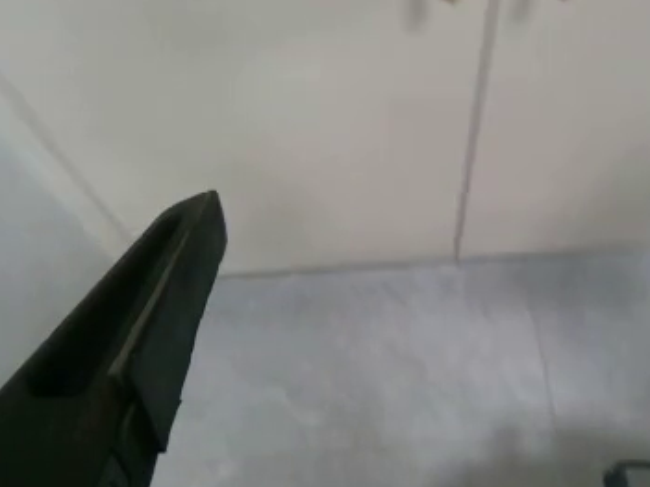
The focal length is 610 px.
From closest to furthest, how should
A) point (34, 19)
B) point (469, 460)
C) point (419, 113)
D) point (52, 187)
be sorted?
1. point (34, 19)
2. point (419, 113)
3. point (52, 187)
4. point (469, 460)

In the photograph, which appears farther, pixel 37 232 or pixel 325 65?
pixel 37 232

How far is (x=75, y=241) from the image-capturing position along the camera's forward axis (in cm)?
69.9

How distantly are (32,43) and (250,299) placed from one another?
52.9 cm

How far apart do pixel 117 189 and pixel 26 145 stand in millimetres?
94

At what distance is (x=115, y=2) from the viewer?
46.0cm

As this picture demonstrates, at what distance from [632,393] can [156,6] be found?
76.0cm

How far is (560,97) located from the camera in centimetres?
55.1

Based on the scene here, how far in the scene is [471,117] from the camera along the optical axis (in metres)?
0.575

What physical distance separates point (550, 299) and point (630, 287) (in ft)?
0.420

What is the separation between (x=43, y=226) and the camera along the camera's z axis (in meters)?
0.641

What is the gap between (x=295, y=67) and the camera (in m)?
0.516

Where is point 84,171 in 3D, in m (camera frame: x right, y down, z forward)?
(-0.235, -0.071, 0.628)

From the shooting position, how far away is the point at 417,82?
535 millimetres

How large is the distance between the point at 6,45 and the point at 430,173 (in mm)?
399

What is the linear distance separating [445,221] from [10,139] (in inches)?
18.35

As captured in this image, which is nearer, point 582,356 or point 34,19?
point 34,19

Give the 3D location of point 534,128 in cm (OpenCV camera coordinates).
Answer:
(21.2, -11.7, 59.0)

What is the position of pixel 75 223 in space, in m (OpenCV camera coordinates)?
(-0.271, -0.022, 0.699)

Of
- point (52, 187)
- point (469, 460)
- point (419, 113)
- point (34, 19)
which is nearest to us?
point (34, 19)

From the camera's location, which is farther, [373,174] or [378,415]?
[378,415]

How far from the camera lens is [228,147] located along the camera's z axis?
0.604m

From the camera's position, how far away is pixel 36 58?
1.655 feet
